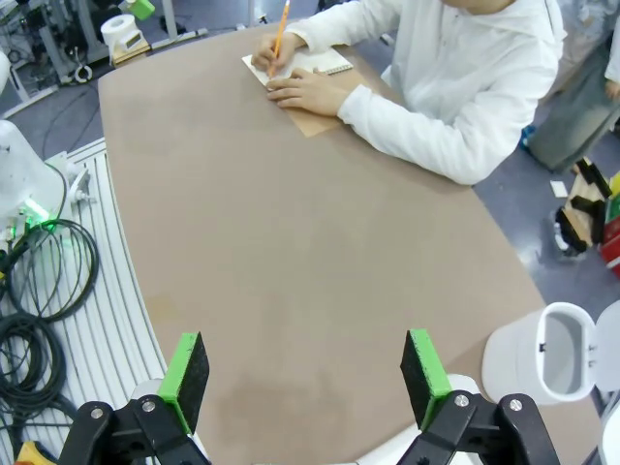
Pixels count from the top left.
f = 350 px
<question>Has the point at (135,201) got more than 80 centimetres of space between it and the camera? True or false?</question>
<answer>false</answer>
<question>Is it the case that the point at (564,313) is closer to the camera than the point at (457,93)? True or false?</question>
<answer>true</answer>
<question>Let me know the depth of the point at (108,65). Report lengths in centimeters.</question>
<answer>190 centimetres.</answer>
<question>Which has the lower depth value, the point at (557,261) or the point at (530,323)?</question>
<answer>That's the point at (530,323).</answer>
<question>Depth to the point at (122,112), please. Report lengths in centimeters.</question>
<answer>The point at (122,112) sits about 62 centimetres away.</answer>
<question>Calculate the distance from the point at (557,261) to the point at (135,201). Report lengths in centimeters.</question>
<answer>205 centimetres or so.</answer>
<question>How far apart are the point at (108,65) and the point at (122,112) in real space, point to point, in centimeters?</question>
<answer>They're about 186 centimetres apart.</answer>
